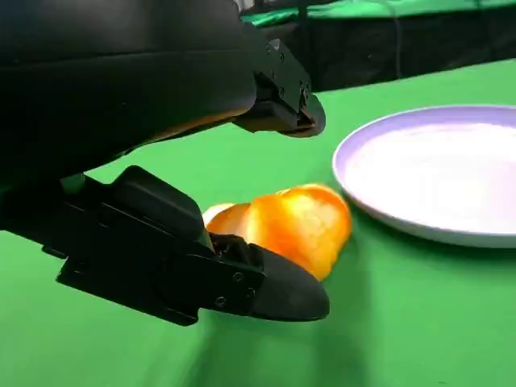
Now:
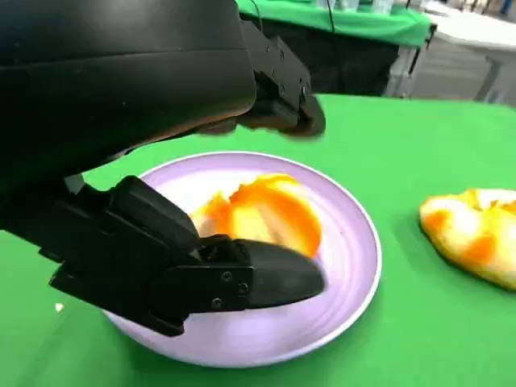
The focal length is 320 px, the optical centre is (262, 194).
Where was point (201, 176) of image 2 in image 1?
[398, 133]
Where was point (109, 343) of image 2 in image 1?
[372, 241]
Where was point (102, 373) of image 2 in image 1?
[376, 258]
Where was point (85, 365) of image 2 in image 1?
[360, 254]
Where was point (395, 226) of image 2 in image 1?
out of view
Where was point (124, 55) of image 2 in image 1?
on the gripper
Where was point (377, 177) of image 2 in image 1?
out of view
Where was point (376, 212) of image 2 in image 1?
out of view
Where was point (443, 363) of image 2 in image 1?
out of view
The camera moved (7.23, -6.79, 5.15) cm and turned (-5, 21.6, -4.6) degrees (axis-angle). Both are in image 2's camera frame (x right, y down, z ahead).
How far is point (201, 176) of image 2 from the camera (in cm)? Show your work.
Same point in image 1: (398, 133)
Lens distortion: small
With the camera's turn undone = (398, 133) rotated by (5, -21.6, 4.6) degrees = (276, 115)
Parallax in x = 276 - 201 = 75 px
Pixels from centre = 276 - 262 = 14 px
Depth = (focal length * move right - pixels from centre * move ahead) / parallax = (320 * 7.23 - 14 * 5.15) / 75 = (2313.6 - 72.1) / 75 = 2241.5 / 75 = 29.9 cm
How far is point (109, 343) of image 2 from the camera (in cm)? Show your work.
Same point in image 1: (372, 241)
Lens distortion: small
With the camera's turn undone = (372, 241) rotated by (5, -21.6, 4.6) degrees = (244, 214)
Parallax in x = 244 - 109 = 135 px
Pixels from centre = 244 - 262 = -18 px
Depth = (focal length * move right - pixels from centre * move ahead) / parallax = (320 * 7.23 - (-18) * 5.15) / 135 = (2313.6 - (-92.7)) / 135 = 2406.3 / 135 = 17.8 cm
